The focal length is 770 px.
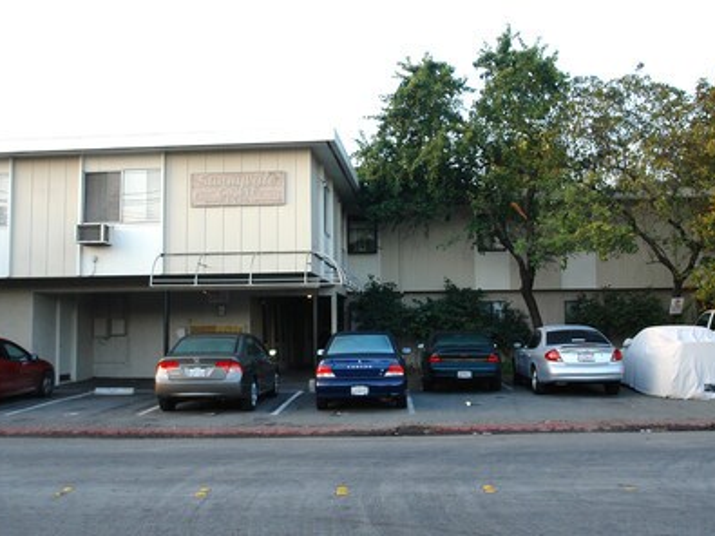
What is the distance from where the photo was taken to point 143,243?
707 inches

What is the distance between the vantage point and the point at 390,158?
2210 centimetres

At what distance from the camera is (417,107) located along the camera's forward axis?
843 inches

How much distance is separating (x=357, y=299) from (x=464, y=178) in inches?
195

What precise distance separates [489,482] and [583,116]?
49.4 ft

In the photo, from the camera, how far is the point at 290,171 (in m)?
17.8

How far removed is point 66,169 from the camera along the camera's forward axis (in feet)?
60.6

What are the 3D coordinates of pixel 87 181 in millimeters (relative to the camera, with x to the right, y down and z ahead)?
(-6473, -2064, 18437)

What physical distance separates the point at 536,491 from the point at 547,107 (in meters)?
15.7

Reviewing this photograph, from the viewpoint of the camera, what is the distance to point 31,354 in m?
18.2

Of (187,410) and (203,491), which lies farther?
(187,410)

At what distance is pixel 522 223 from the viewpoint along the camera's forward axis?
75.7 ft

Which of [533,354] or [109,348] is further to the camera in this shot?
[109,348]

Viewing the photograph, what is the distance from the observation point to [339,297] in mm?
23538

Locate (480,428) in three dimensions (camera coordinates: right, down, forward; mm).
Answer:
(1921, 2500, 11928)

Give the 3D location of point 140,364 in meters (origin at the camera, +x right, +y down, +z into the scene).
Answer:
(-6.03, 2.69, 21.32)

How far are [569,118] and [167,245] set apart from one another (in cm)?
1115

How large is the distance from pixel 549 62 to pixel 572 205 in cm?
457

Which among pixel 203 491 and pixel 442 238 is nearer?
pixel 203 491

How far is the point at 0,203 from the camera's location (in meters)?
18.6

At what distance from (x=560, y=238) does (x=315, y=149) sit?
6417 millimetres

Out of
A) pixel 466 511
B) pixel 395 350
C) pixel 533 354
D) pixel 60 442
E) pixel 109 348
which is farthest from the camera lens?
pixel 109 348

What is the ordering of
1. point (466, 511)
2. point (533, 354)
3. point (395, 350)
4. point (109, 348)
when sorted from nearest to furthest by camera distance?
point (466, 511)
point (395, 350)
point (533, 354)
point (109, 348)
